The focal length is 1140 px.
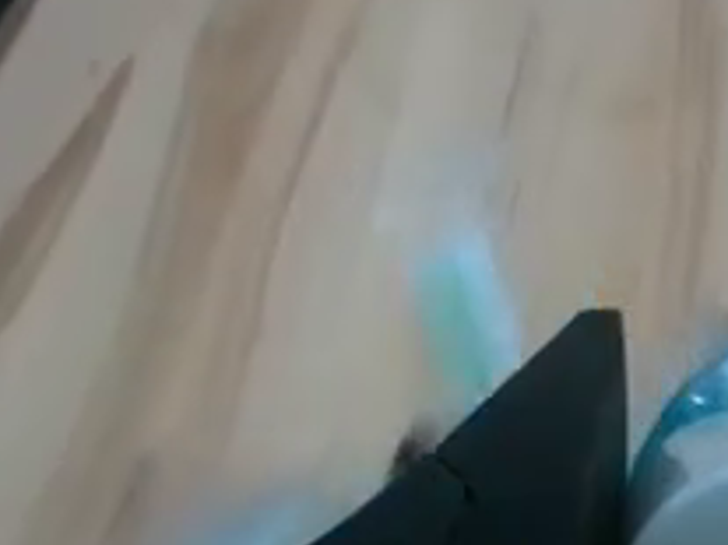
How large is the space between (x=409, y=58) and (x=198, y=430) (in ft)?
0.483

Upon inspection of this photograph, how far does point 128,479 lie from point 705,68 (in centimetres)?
23.3

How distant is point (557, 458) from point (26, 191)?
33.2 centimetres

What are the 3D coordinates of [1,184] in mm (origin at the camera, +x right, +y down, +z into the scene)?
(-108, -29, 386)

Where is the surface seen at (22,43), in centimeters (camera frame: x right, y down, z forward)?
(-11.1, -7.8, 41.3)

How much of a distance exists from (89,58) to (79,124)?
0.092 ft

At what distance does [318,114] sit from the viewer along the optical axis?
0.395 m

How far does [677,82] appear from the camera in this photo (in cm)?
39.8

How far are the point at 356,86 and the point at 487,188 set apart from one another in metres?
0.060

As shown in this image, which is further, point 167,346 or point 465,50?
point 465,50

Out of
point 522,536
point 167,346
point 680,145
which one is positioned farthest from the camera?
point 680,145

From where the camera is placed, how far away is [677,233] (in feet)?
1.205

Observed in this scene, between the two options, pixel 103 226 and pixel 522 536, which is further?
pixel 103 226

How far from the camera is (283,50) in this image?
0.409 meters

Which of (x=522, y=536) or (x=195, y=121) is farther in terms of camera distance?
(x=195, y=121)

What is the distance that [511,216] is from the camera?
37.3cm

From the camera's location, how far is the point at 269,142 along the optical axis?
39.0cm

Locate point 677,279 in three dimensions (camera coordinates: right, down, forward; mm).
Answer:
(100, 3, 359)

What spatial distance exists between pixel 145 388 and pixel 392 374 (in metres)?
0.068

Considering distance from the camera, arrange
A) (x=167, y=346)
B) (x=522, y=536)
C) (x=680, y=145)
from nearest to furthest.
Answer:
(x=522, y=536)
(x=167, y=346)
(x=680, y=145)

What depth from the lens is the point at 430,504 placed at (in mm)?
70

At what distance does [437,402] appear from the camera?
34.2cm

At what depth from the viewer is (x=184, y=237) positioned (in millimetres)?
374
